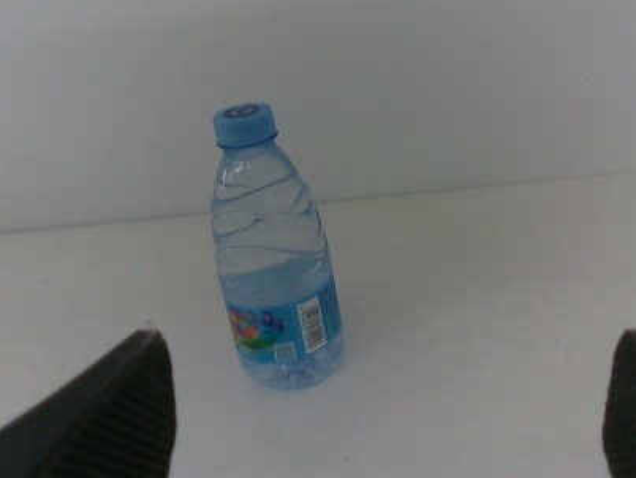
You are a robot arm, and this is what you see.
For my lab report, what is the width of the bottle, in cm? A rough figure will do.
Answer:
6 centimetres
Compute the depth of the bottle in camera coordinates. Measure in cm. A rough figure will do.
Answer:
38 centimetres
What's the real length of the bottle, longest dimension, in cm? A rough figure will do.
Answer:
17 centimetres
